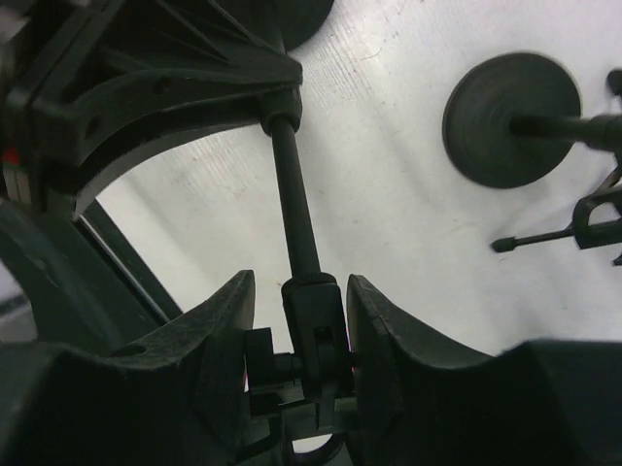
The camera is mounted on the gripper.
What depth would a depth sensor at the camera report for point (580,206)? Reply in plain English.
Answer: The range from the camera to point (580,206) is 7.6 in.
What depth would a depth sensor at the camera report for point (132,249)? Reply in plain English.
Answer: The range from the camera to point (132,249) is 15.4 in.
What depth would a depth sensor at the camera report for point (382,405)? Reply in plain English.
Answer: The range from the camera to point (382,405) is 3.0 in.
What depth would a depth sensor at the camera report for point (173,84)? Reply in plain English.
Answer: The range from the camera to point (173,84) is 5.7 in.
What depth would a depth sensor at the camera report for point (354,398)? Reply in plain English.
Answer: The range from the camera to point (354,398) is 4.9 in.
